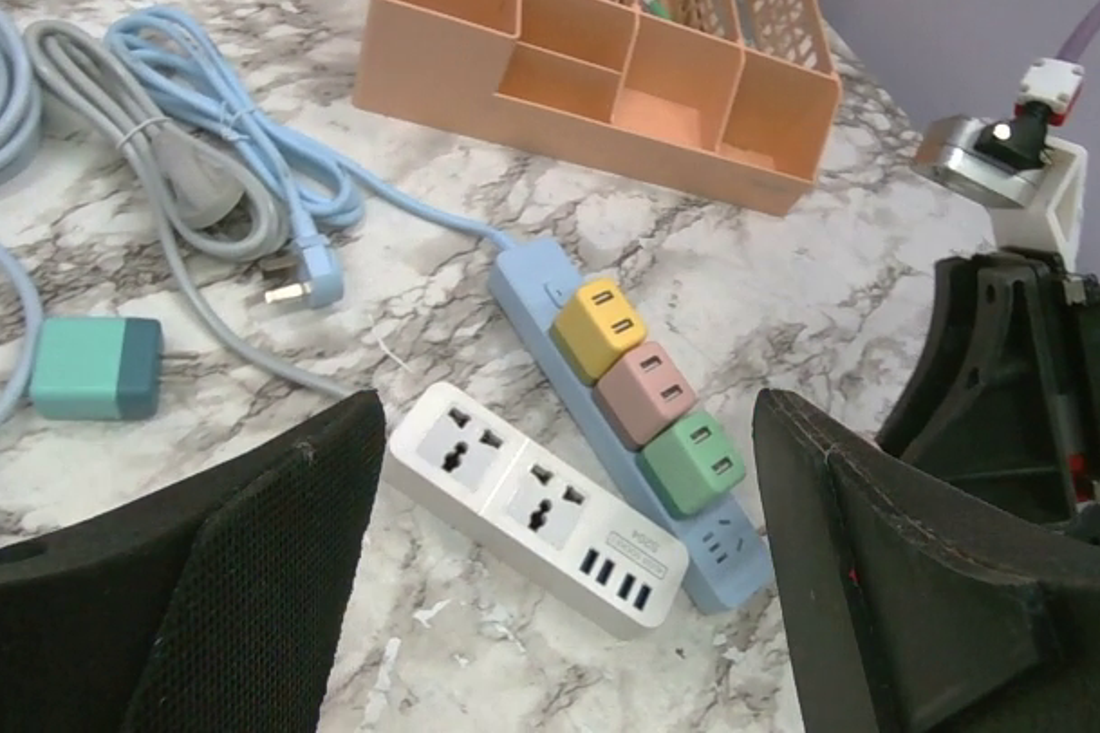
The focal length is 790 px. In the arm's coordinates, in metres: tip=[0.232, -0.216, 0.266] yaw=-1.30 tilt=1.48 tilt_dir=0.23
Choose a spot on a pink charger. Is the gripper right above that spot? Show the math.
Pink charger: at (645, 394)
Going straight down, the gripper lands at: (368, 650)
Gap right in the picture ≈ 0.105 m
Gap up in the picture ≈ 0.112 m
Picture right, in the arm's axes = (cos(yaw), sin(yaw)) = (cos(-1.30), sin(-1.30)) = (0.267, -0.964)
Picture up, in the arm's axes = (-sin(yaw), cos(yaw)) = (0.964, 0.267)
Move = gap right × picture right + gap up × picture up = 0.105 × (0.267, -0.964) + 0.112 × (0.964, 0.267) = (0.136, -0.071) m
Goal = tip + move = (0.232, -0.216) + (0.136, -0.071) = (0.368, -0.287) m
Length of the move = √(0.136² + (-0.071)²) = 0.153 m
Lined up (within 0.02 m)? 0.153 ≥ 0.02, so no
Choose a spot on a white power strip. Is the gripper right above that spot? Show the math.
White power strip: at (490, 481)
Going straight down, the gripper lands at: (368, 650)
Gap right in the picture ≈ 0.041 m
Gap up in the picture ≈ 0.074 m
Picture right, in the arm's axes = (cos(yaw), sin(yaw)) = (cos(-1.30), sin(-1.30)) = (0.267, -0.964)
Picture up, in the arm's axes = (-sin(yaw), cos(yaw)) = (0.964, 0.267)
Move = gap right × picture right + gap up × picture up = 0.041 × (0.267, -0.964) + 0.074 × (0.964, 0.267) = (0.082, -0.020) m
Goal = tip + move = (0.232, -0.216) + (0.082, -0.020) = (0.314, -0.236) m
Length of the move = √(0.082² + (-0.020)²) = 0.084 m
Lined up (within 0.02 m)? 0.084 ≥ 0.02, so no
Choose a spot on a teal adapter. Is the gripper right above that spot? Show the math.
Teal adapter: at (96, 352)
Going straight down, the gripper lands at: (368, 650)
Gap right in the picture ≈ -0.137 m
Gap up in the picture ≈ 0.105 m
Picture right, in the arm's axes = (cos(yaw), sin(yaw)) = (cos(-1.30), sin(-1.30)) = (0.267, -0.964)
Picture up, in the arm's axes = (-sin(yaw), cos(yaw)) = (0.964, 0.267)
Move = gap right × picture right + gap up × picture up = -0.137 × (0.267, -0.964) + 0.105 × (0.964, 0.267) = (0.065, 0.160) m
Goal = tip + move = (0.232, -0.216) + (0.065, 0.160) = (0.297, -0.056) m
Length of the move = √(0.065² + 0.160²) = 0.173 m
Lined up (within 0.02 m)? 0.173 ≥ 0.02, so no
